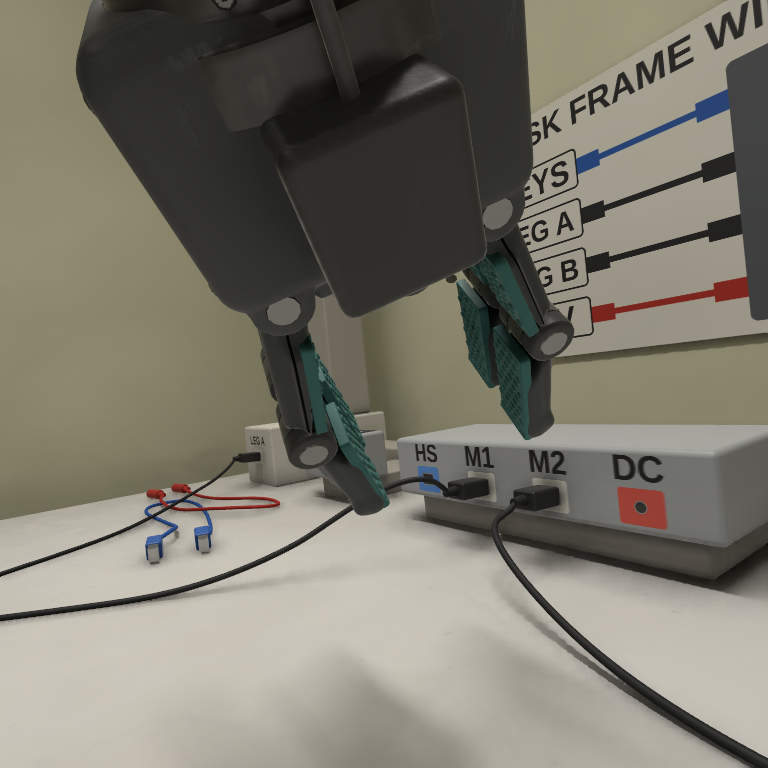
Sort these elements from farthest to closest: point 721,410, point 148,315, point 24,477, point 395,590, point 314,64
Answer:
point 148,315 → point 24,477 → point 721,410 → point 395,590 → point 314,64

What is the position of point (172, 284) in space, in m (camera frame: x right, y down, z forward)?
(-0.394, -0.185, 0.981)

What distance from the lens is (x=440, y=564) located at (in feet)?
1.211

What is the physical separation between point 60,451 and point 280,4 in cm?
94.8

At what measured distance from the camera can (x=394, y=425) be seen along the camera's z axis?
0.937 metres

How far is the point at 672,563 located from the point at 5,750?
0.341m

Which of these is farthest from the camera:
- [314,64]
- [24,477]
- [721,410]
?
[24,477]

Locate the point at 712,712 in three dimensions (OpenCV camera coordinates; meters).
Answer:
(0.118, 0.118, 0.190)

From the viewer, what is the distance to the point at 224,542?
1.587ft

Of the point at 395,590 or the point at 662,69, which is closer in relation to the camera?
the point at 395,590

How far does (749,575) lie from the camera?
11.82 inches

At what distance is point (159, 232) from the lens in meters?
0.973

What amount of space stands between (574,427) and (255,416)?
747mm

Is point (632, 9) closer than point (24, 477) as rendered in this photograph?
Yes

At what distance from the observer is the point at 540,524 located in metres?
0.390

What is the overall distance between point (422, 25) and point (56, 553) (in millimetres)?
553

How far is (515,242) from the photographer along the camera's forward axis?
141mm

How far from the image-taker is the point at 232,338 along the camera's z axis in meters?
1.042

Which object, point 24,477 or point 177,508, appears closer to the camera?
point 177,508

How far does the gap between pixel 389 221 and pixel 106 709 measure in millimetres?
254

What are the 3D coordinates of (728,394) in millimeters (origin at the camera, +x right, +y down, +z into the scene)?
(328, 10, 502)

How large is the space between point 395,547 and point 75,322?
742 mm

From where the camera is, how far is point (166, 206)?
10.0 centimetres
